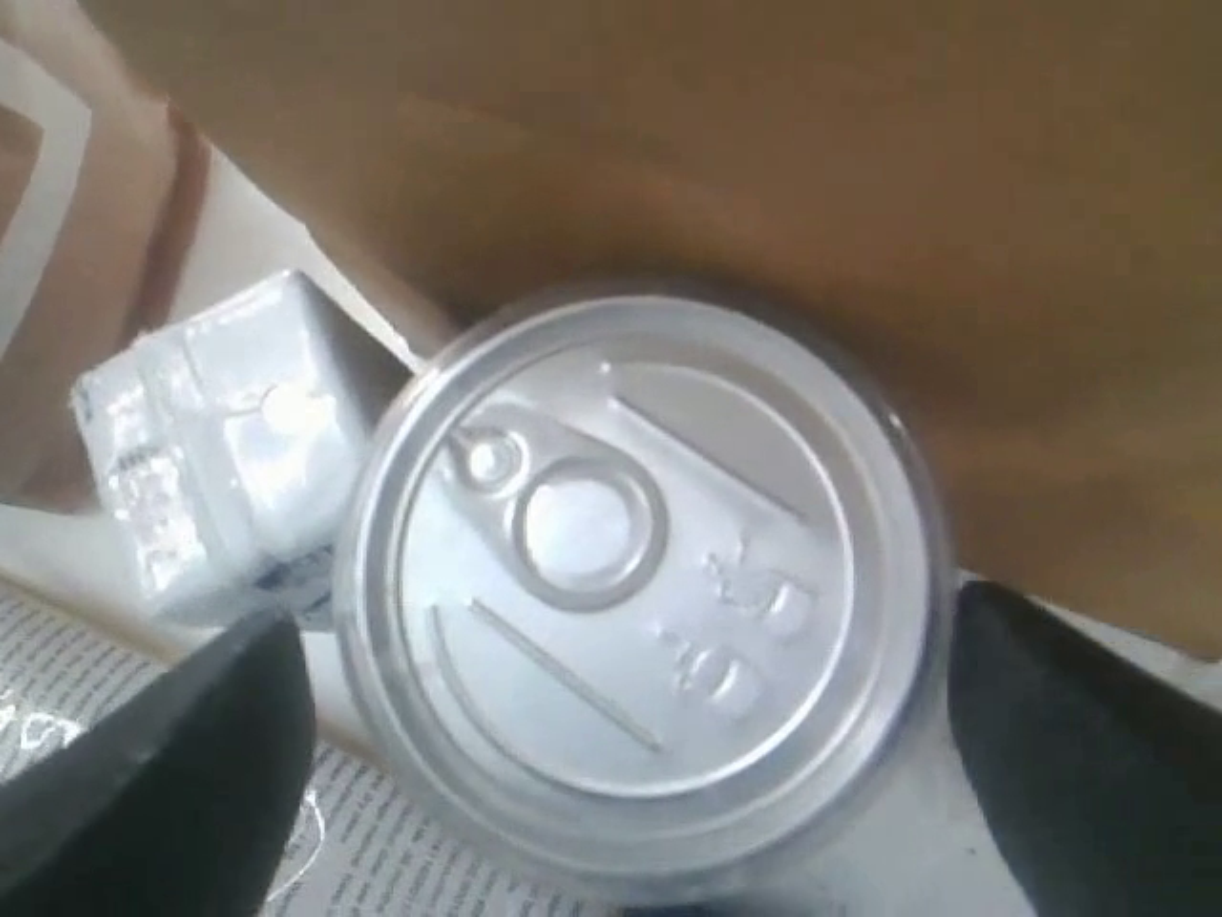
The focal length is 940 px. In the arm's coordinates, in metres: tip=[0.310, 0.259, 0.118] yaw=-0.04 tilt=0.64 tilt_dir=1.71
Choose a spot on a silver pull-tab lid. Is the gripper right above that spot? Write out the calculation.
Silver pull-tab lid: at (631, 593)
Going straight down, the gripper lands at: (621, 683)
Error right in the image ≈ 0.003 m
Error up in the image ≈ 0.010 m
Image right, in the arm's axes = (cos(yaw), sin(yaw)) = (cos(-0.04), sin(-0.04)) = (0.999, -0.040)
Image up, in the arm's axes = (-sin(yaw), cos(yaw)) = (0.040, 0.999)
Move = error right × image right + error up × image up = 0.003 × (0.999, -0.040) + 0.010 × (0.040, 0.999) = (0.003, 0.010) m
Goal = tip + move = (0.310, 0.259) + (0.003, 0.010) = (0.313, 0.269) m
Length of the move = √(0.003² + 0.010²) = 0.010 m
Lined up (within 0.02 m)? 0.010 < 0.02, so yes
